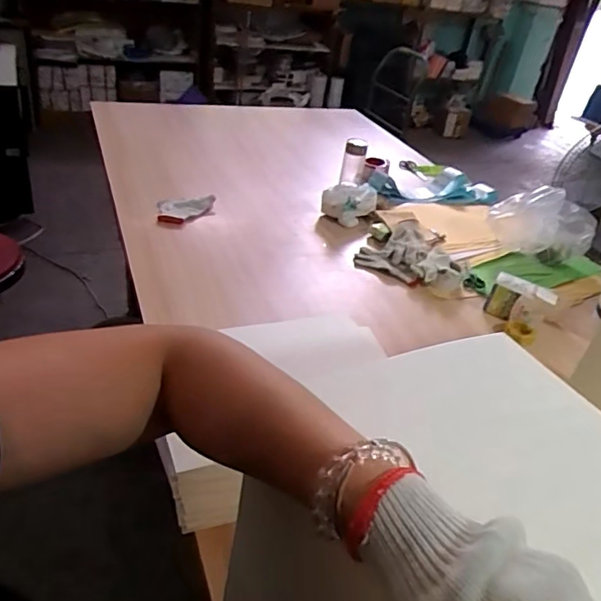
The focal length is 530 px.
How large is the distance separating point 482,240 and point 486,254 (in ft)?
0.160

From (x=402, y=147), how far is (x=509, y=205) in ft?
2.438

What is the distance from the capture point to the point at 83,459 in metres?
0.328

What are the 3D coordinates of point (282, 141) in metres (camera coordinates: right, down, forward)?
(-0.066, -0.600, 2.009)

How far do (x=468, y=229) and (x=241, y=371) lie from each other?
49.42 inches

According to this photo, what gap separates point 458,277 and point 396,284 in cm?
14.4

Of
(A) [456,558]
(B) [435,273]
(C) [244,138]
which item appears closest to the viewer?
(A) [456,558]

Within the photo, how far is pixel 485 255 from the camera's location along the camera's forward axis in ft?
4.624

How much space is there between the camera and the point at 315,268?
1.288 metres

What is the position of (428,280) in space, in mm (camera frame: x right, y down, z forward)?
(301, -47, 1254)

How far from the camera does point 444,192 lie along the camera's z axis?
67.74 inches

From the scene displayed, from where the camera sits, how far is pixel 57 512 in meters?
1.455

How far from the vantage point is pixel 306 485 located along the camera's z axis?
284 mm

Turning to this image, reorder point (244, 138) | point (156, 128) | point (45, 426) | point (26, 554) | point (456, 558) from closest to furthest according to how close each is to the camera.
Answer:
point (456, 558) < point (45, 426) < point (26, 554) < point (156, 128) < point (244, 138)

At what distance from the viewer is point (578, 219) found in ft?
4.700

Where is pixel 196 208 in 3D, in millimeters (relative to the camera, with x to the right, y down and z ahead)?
(-275, -245, 1418)

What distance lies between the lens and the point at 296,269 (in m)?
1.273

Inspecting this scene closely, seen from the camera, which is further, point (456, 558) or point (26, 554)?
point (26, 554)

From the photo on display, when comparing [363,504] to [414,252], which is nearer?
[363,504]

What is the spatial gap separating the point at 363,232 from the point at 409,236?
0.136 metres

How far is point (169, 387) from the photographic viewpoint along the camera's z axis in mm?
350

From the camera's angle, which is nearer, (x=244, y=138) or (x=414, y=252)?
(x=414, y=252)

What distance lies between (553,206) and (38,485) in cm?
155.7
